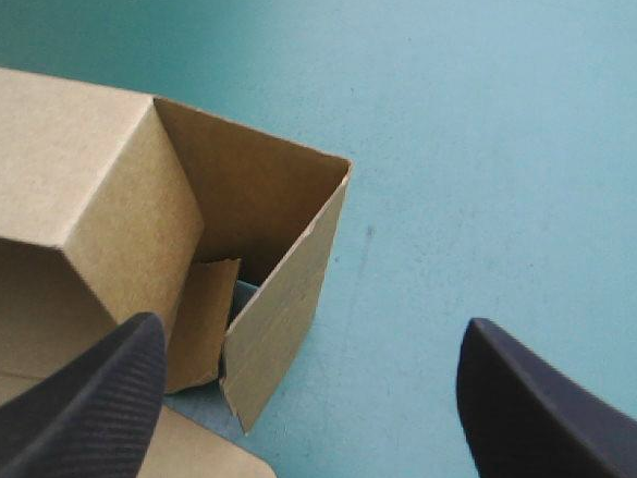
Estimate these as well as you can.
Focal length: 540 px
### What's the z-distance of the surface at 163,34 from the camera? (in cm)
Around 50.1 cm.

### Depth estimate for the surface at 302,114, please. (in cm)
Around 47.9 cm.

### Need depth of the surface at 322,406 from the camera. (in cm)
Around 38.6 cm.

### From the camera, how far is the surface at 475,48? (in cm)
Around 53.1 cm.

### Taking depth into account, what's the distance between the surface at 302,114 and the surface at 452,298? (in cm)
Around 20.5 cm.

